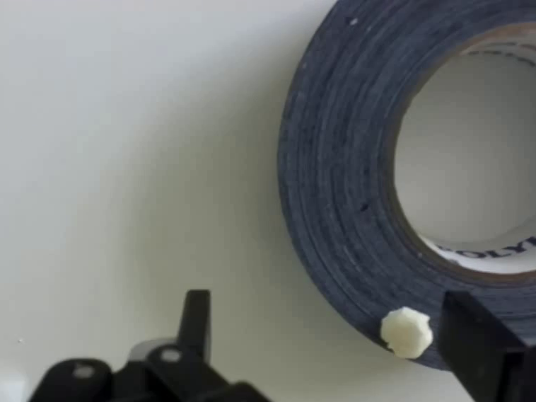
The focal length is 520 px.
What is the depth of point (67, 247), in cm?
24.9
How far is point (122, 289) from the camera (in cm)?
25.1
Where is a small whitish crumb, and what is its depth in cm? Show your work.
Pixel: (404, 328)
Edge pixels: (390, 348), (424, 314)
Size in pixels = √((424 - 390)² + (348 - 314)²) = 48 px
Physical size ≈ 1.6 cm
Distance = focal length × physical size / size in pixels = 520 × 1.6 / 48 = 17.3 cm
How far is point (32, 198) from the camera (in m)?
0.246
